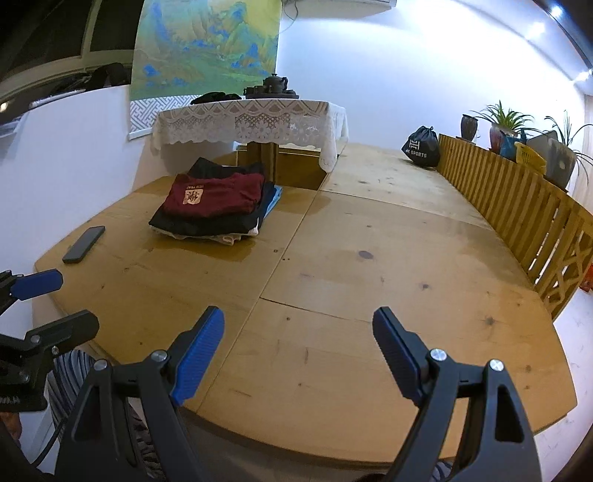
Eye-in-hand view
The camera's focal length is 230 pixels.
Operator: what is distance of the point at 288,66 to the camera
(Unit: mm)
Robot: The depth is 1575 mm.
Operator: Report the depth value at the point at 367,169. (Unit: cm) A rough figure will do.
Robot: The camera is 104 cm from the point at 367,169.
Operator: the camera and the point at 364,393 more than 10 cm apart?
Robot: Yep
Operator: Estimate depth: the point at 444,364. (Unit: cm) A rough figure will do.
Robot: Approximately 6 cm.
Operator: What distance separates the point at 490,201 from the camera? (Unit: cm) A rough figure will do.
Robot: It's roughly 67 cm from the lens.
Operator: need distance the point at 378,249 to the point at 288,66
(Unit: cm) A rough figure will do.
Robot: I get 196 cm.
